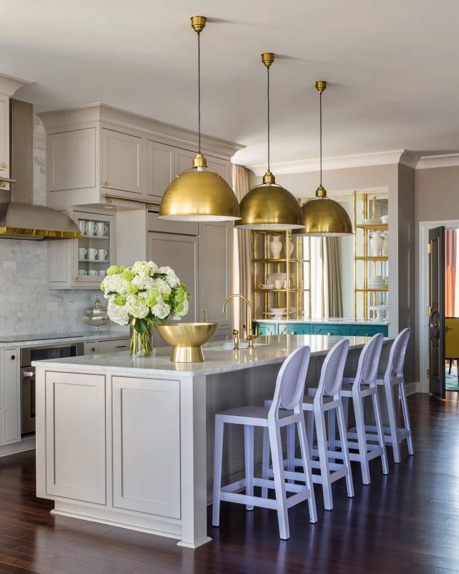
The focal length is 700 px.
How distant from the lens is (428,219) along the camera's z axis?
848 centimetres

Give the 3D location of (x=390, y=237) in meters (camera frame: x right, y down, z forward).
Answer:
(1.86, -0.57, 8.07)

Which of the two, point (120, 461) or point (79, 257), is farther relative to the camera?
point (79, 257)

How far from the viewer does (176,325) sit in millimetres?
3822

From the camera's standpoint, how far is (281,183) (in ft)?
29.3

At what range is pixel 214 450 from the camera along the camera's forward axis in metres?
3.83

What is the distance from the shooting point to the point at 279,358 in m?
4.15

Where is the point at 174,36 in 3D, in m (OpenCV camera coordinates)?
(-0.34, -1.56, 4.36)

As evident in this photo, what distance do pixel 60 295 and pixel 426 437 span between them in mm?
3469

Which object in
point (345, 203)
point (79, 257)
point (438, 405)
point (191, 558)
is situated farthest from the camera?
point (345, 203)

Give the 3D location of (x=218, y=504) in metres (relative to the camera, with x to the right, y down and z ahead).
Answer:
(-0.06, 1.18, 3.80)

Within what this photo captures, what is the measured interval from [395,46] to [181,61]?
143cm

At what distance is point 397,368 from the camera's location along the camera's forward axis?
17.6 feet

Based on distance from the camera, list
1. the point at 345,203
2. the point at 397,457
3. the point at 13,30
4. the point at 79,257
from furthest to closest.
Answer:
the point at 345,203, the point at 79,257, the point at 397,457, the point at 13,30

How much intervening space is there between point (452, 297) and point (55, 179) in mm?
8327

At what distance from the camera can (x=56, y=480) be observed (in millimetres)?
4004

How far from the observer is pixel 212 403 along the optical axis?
4.12 m

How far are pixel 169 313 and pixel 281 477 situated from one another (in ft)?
3.82

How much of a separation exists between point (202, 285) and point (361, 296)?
11.8 ft

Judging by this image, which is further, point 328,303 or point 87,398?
point 328,303

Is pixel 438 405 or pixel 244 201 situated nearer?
pixel 244 201

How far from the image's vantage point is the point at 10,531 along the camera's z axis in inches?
146

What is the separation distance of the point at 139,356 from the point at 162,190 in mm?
2865
